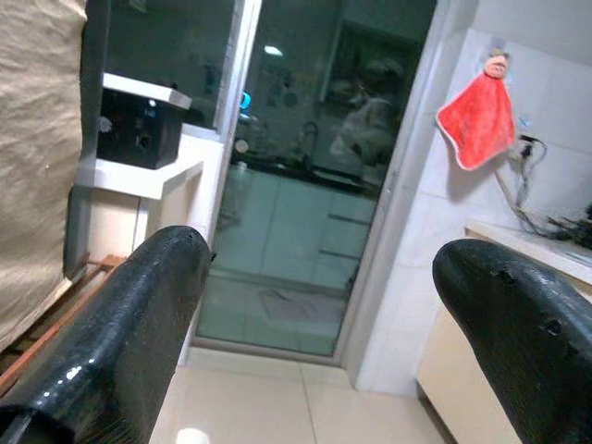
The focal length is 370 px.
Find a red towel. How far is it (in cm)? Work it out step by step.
Pixel: (477, 110)
Edge pixels: (462, 91), (513, 140)
Size in pixels = sqrt((513 - 462)^2 + (140 - 91)^2) = 71 px
Actual size ≈ 19.7 cm
Depth = focal length * actual size / size in pixels = 370 * 19.7 / 71 = 102.7 cm
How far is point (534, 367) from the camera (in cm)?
6.7
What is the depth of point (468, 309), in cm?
8.6
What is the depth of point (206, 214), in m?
1.13
